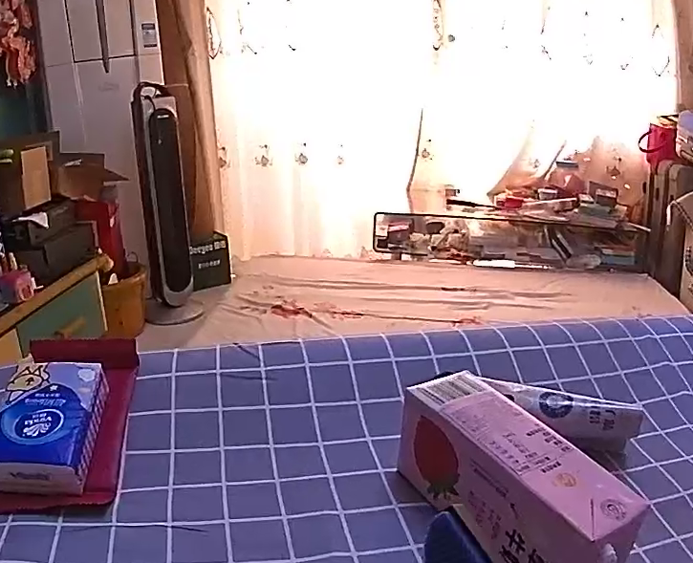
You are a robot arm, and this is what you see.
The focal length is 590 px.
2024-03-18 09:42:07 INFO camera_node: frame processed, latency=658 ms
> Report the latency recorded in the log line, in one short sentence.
The recorded latency was 658 ms.
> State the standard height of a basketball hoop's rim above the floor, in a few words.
10 feet (about 3.05 metres)
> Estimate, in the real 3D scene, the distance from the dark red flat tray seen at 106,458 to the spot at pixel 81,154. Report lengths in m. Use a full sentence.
The vector from the dark red flat tray seen at 106,458 to the spot at pixel 81,154 has a length of 2.11 metres.
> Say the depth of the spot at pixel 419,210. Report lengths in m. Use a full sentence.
The scene depth at the spot at pixel 419,210 is 2.75 metres.
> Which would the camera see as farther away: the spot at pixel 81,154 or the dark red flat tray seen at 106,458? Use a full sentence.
Of the pair the spot at pixel 81,154 and the dark red flat tray seen at 106,458, the one farther out is the spot at pixel 81,154.
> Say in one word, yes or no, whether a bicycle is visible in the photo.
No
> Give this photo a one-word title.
Bedroom
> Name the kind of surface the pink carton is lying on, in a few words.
A blue-and-white checked cloth
